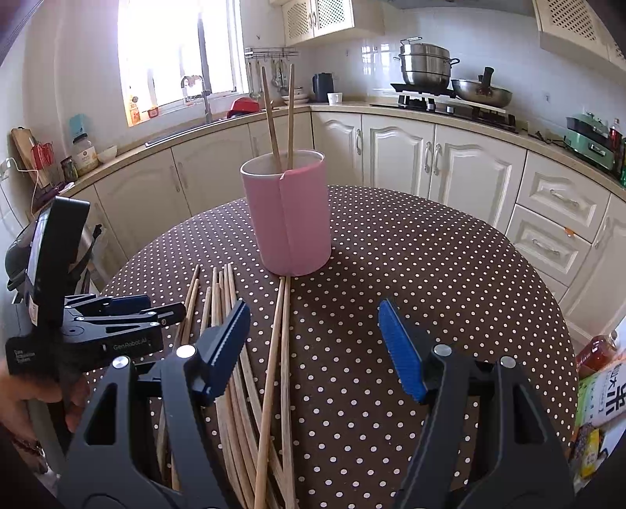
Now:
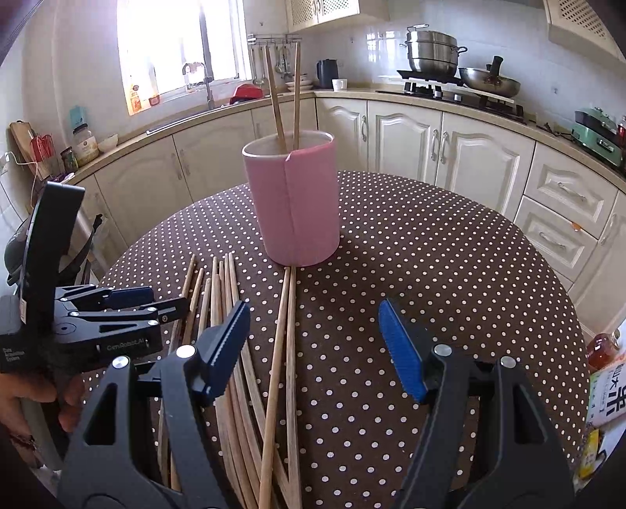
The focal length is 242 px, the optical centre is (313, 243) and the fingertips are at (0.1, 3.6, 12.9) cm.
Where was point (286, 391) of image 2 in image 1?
[281, 388]
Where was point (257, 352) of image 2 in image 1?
[254, 354]
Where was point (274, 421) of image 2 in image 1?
[269, 416]
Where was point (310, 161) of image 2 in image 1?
[303, 179]
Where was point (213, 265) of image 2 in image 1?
[213, 275]
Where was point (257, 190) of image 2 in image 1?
[254, 206]
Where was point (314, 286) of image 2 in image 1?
[307, 293]
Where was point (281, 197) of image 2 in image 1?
[277, 213]
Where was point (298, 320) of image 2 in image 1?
[292, 324]
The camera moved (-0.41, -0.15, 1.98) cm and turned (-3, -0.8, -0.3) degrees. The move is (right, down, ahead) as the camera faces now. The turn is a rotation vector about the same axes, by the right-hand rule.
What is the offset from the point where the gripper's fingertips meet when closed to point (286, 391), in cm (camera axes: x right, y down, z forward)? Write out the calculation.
In image 1: (281, 388)
Lens distortion: large, but it mostly cancels out here
With the camera's turn undone = (281, 388) rotated by (3, 0.8, 0.3) degrees = (285, 371)
Parallax in y = 371 - 391 = -20 px
Pixels from centre = 371 - 243 = 128 px
Depth = (focal length * move down - pixels from centre * move ahead) / parallax = (242 * (-0.15) - 128 * 1.98) / (-20) = (-36.3 - 253.44) / (-20) = -289.74 / (-20) = 14.5 cm
Right of the camera: about -1.8 cm
Down from the camera: about 10.3 cm
From the fingertips = (right, down, depth) - fingertips = (-1.8, 10.3, 14.5) - (0.1, 3.6, 12.9) = (-1.9, 6.7, 1.6) cm
Between the fingers? no
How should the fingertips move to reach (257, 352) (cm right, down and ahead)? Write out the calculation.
In image 1: (254, 354)
Lens distortion: too large to triangulate
Depth: about 17.5 cm
Right of the camera: about -4.5 cm
Down from the camera: about 8.7 cm
From the fingertips = (right, down, depth) - fingertips = (-4.5, 8.7, 17.5) - (0.1, 3.6, 12.9) = (-4.6, 5.1, 4.6) cm
Between the fingers? no
